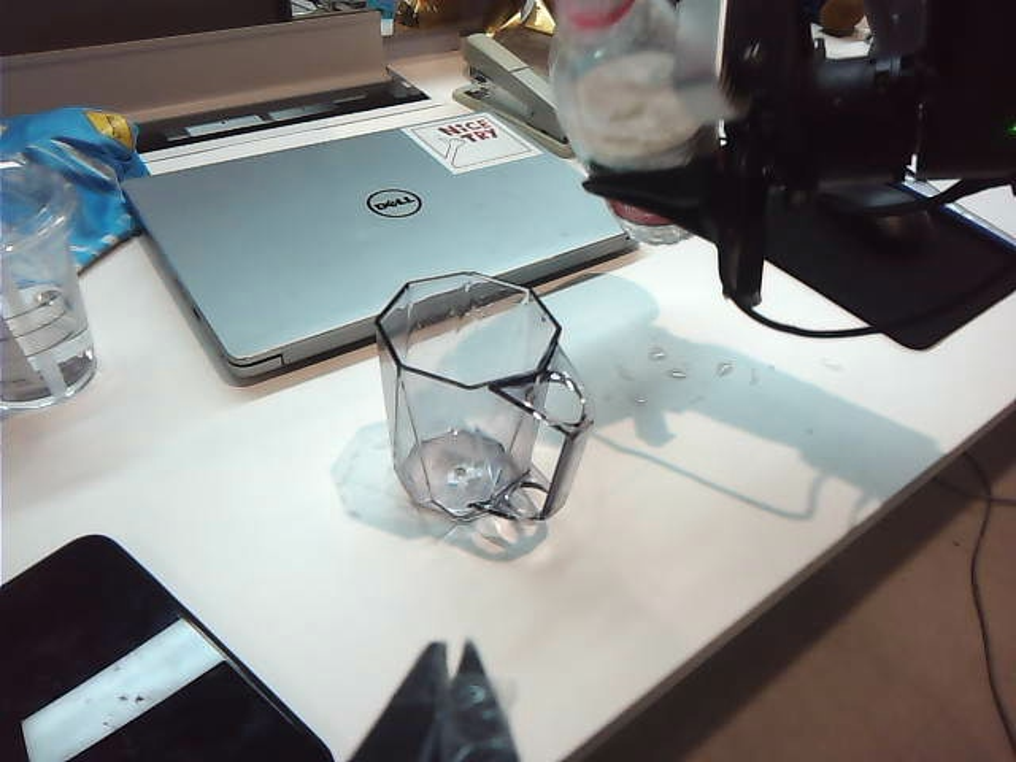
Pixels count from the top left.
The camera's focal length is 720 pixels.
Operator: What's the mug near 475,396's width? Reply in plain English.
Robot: Something like 8.8 centimetres.
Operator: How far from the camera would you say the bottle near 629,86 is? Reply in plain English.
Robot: Close to 31.1 centimetres.
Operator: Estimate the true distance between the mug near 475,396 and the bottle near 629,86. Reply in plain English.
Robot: It comes to 14.9 centimetres.
